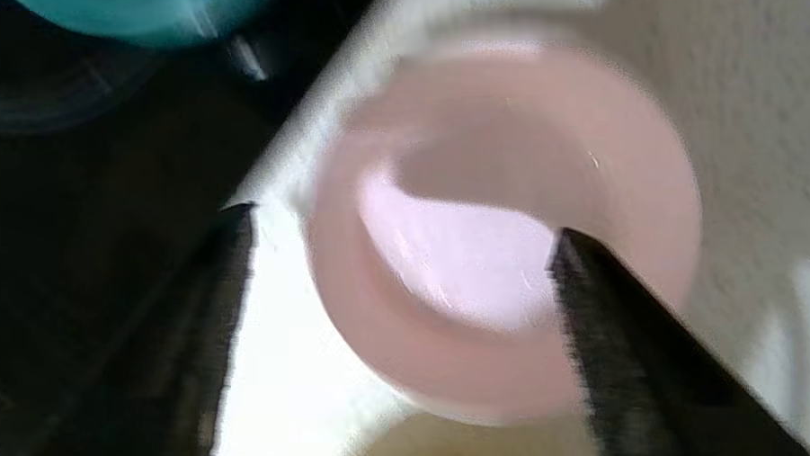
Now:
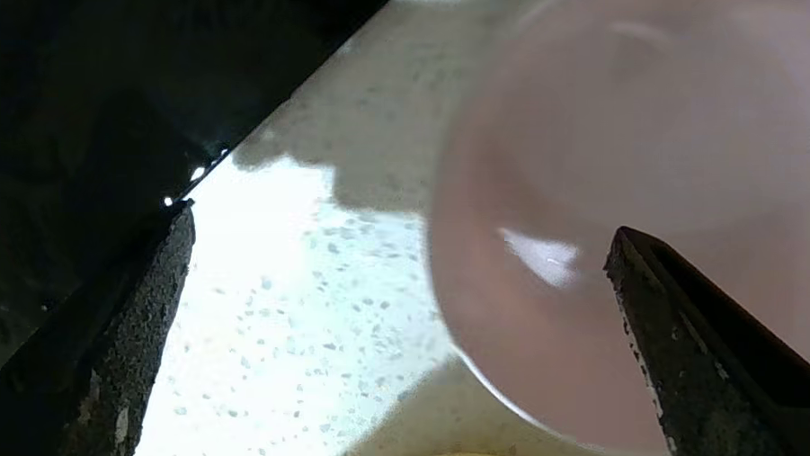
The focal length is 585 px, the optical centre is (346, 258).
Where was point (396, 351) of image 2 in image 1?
[354, 391]
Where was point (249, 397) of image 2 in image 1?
[253, 449]
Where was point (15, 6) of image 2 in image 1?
[65, 195]
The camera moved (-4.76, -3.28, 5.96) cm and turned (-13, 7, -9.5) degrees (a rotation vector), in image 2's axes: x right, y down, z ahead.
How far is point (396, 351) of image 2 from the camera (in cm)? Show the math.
Match in image 1: (354, 391)
Lens distortion: small
With the camera's turn undone = (354, 391) rotated by (13, -7, 9.5) degrees = (272, 251)
Shift in x = 272 - 396 = -124 px
Pixels from centre = 272 - 346 = -74 px
Depth = (focal length * move right - pixels from centre * move ahead) / shift = (585 * (-4.76) - (-74) * 5.96) / (-124) = (-2784.6 - (-441.04)) / (-124) = -2343.56 / (-124) = 18.9 cm
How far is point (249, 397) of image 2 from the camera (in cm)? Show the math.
Match in image 1: (253, 449)
Lens distortion: small
With the camera's turn undone = (253, 449) rotated by (13, -7, 9.5) degrees = (164, 291)
Shift in y = 291 - 397 = -106 px
Pixels from centre = 291 - 258 = 33 px
Depth = (focal length * move down - pixels from centre * move ahead) / shift = (585 * (-3.28) - 33 * 5.96) / (-106) = (-1918.8 - 196.68) / (-106) = -2115.48 / (-106) = 20.0 cm
